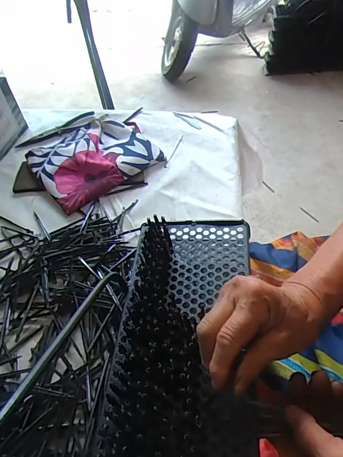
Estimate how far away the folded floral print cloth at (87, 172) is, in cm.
66.8
